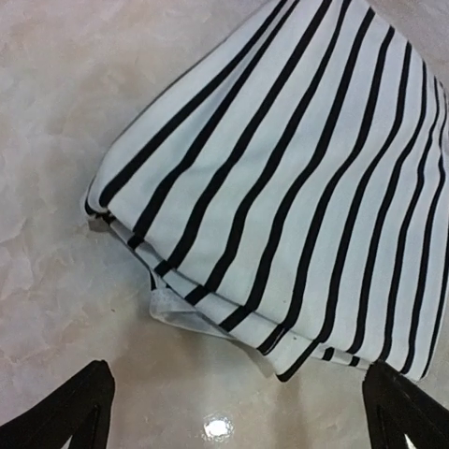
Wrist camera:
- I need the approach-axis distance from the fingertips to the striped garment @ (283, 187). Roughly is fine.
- Looks like 9 cm.
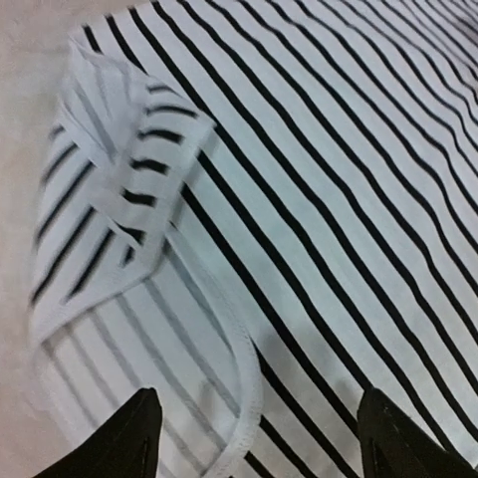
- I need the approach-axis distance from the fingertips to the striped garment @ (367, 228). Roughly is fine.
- Looks like 11 cm.
